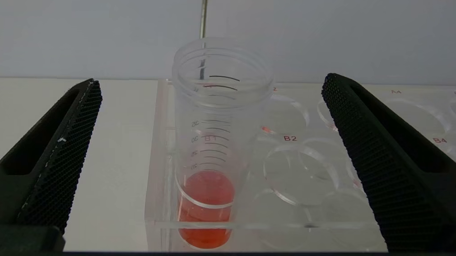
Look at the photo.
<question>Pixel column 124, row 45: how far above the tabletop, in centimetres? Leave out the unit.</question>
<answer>3.7</answer>
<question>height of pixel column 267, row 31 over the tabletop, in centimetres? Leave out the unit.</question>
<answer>5.3</answer>
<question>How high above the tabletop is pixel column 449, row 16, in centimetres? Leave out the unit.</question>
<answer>7.2</answer>
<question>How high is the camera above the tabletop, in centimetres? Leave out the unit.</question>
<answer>16.8</answer>
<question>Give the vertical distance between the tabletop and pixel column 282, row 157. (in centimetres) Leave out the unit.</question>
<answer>1.7</answer>
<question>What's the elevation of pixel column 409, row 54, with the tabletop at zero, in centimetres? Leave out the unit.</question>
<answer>3.4</answer>
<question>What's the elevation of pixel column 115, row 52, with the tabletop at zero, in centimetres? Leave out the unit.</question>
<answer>3.0</answer>
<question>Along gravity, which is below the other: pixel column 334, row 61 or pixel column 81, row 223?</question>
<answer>pixel column 81, row 223</answer>
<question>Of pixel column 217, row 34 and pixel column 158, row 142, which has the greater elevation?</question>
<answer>pixel column 217, row 34</answer>
